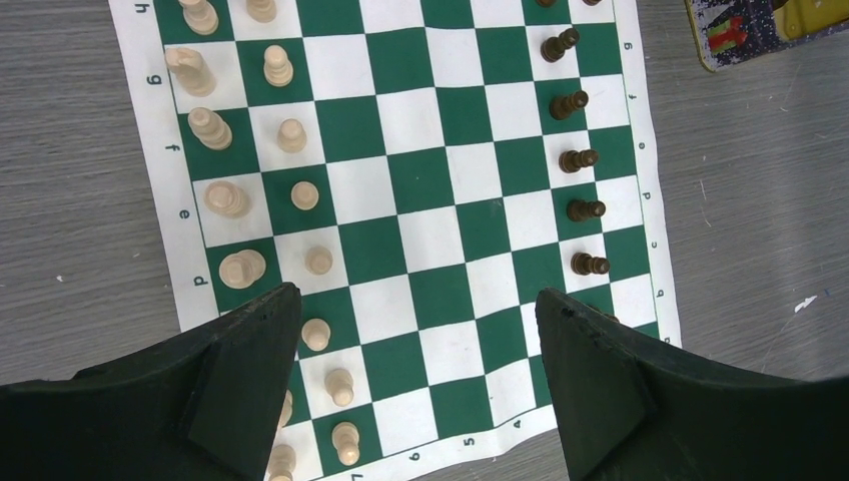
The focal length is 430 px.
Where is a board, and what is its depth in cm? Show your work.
Pixel: (431, 180)
Edges: (167, 252), (659, 188)
Span in the image = √((659 - 167)² + (252 - 188)²) = 496 px
Physical span ≈ 33.2 cm
Distance = focal length · physical span / span in the image = 430 · 33.2 / 496 = 28.8 cm
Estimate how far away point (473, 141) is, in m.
0.281
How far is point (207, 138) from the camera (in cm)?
21.6
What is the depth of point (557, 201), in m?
0.300
